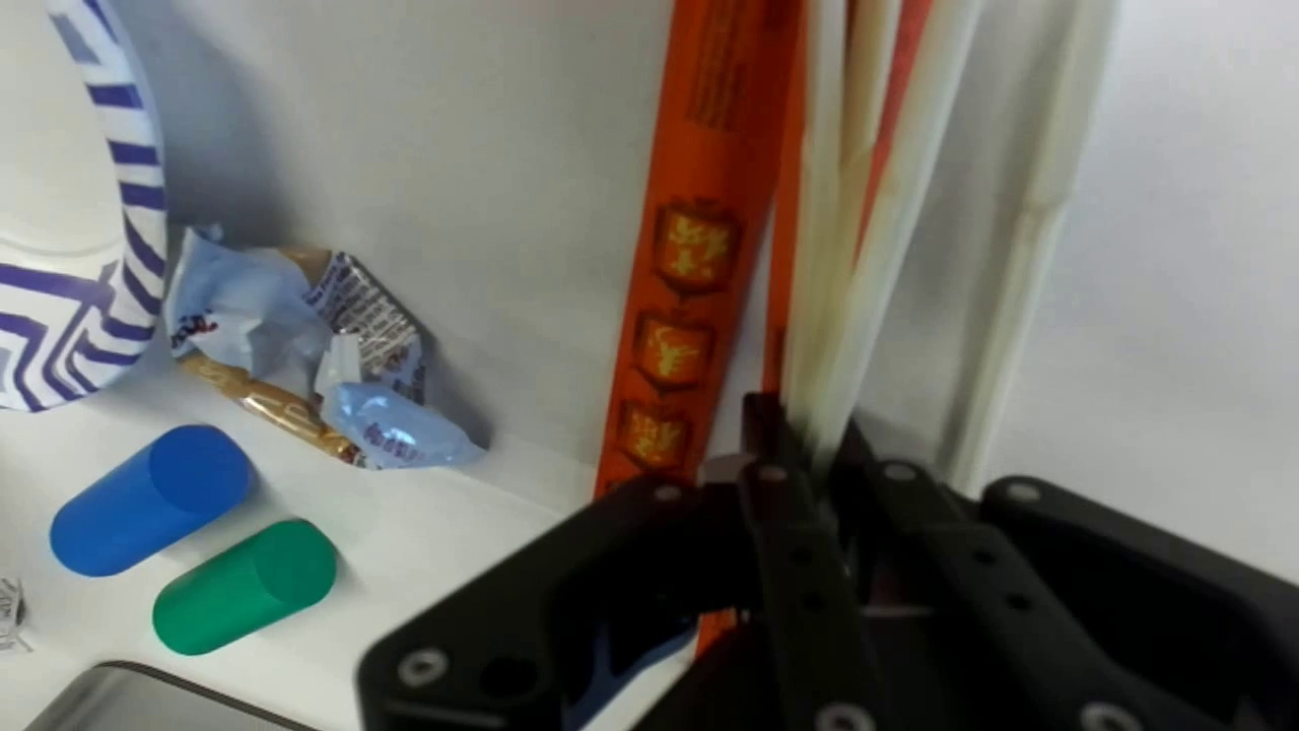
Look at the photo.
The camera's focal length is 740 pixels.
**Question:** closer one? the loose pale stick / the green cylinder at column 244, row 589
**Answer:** The loose pale stick

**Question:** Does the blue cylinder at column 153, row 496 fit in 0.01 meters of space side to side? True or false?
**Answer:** False

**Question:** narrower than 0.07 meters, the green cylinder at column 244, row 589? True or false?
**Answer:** True

